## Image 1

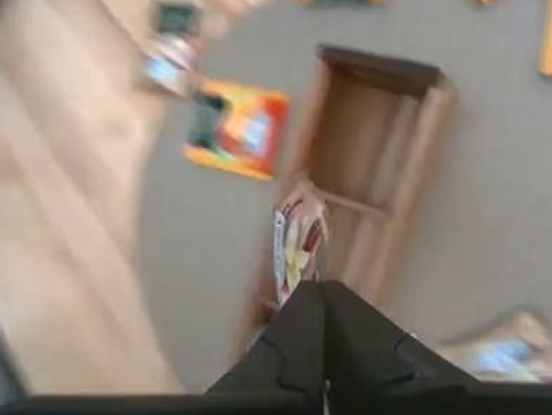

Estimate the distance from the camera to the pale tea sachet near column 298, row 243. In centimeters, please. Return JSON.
{"answer_cm": 13}

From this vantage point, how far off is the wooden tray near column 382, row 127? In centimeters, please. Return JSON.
{"answer_cm": 30}

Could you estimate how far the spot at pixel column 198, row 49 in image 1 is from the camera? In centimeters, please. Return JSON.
{"answer_cm": 37}

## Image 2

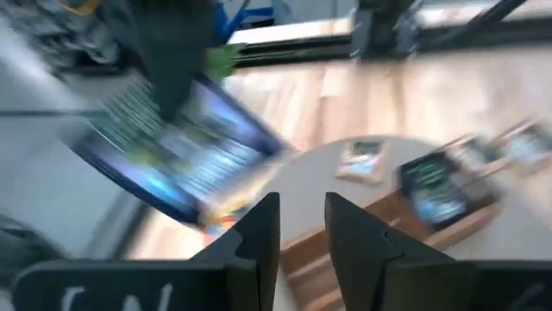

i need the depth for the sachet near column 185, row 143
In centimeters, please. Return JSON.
{"answer_cm": 12}

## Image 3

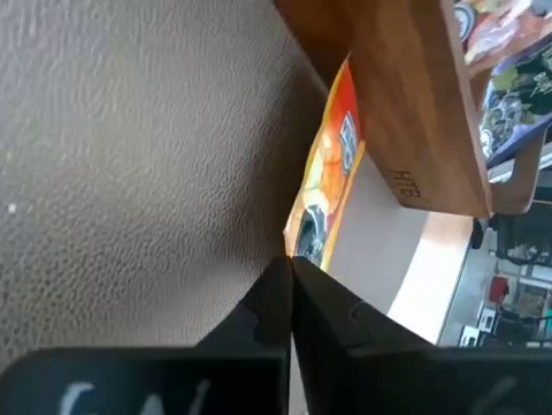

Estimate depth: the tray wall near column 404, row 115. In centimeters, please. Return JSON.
{"answer_cm": 15}

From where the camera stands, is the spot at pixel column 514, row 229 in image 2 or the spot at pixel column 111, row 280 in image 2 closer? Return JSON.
{"answer": "spot at pixel column 111, row 280 in image 2"}

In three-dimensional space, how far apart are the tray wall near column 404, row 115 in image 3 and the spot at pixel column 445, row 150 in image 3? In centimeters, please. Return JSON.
{"answer_cm": 3}

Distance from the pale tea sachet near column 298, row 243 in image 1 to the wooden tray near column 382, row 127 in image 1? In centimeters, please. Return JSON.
{"answer_cm": 19}

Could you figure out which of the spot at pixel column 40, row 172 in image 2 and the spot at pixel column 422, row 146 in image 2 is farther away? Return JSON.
{"answer": "spot at pixel column 40, row 172 in image 2"}

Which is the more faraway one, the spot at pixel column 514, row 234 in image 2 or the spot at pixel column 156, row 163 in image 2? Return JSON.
{"answer": "spot at pixel column 514, row 234 in image 2"}

